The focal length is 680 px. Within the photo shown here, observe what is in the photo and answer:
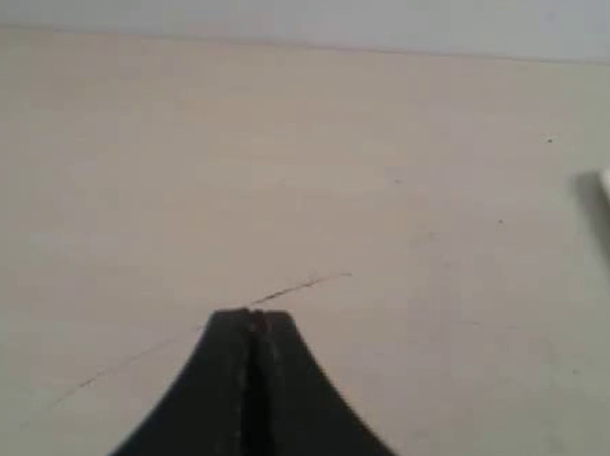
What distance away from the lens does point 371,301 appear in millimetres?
399

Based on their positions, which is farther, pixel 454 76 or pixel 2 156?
pixel 454 76

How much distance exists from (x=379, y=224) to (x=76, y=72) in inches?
12.70

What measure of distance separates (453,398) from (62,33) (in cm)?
52.3

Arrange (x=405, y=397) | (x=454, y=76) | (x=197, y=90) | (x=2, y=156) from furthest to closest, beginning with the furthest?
(x=454, y=76)
(x=197, y=90)
(x=2, y=156)
(x=405, y=397)

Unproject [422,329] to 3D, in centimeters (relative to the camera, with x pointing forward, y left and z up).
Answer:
(38.6, -6.4, -5.5)

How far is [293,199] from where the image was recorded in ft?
1.543

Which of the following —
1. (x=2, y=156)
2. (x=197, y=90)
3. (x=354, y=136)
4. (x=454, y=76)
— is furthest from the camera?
(x=454, y=76)

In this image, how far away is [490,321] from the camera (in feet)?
1.298

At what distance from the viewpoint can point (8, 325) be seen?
1.183ft

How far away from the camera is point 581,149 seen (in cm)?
55.5

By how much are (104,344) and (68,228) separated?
0.104 m

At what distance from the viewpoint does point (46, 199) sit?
447mm

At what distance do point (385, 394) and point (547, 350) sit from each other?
96mm

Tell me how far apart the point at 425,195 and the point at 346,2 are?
0.834 feet

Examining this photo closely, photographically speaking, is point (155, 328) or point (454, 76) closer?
point (155, 328)

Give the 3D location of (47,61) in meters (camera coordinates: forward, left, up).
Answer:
(0.610, 0.239, 0.155)

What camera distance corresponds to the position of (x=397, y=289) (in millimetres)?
409

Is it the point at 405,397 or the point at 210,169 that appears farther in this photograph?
the point at 210,169

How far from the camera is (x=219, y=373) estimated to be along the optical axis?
9.3 cm

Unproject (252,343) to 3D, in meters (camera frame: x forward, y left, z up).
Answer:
(0.103, 0.008, -0.017)

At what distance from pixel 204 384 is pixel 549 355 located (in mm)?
326

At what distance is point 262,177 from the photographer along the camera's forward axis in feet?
1.602
